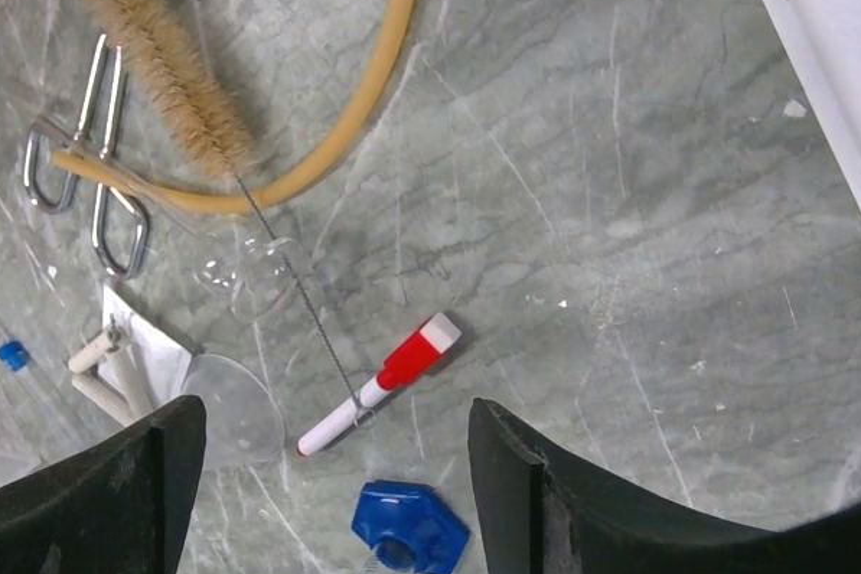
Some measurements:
**If the red-and-white marker at [380, 387] started tipping sideways toward the brush at [172, 77], which side of the red-and-white marker at [380, 387], left or right as the camera sees it, would need a brace?
[1] left
[2] right**
1

**Suppose the picture is spun 180°: on which side of the red-and-white marker at [380, 387] does the brush at [172, 77] land, left or right?
[1] left
[2] right**
2

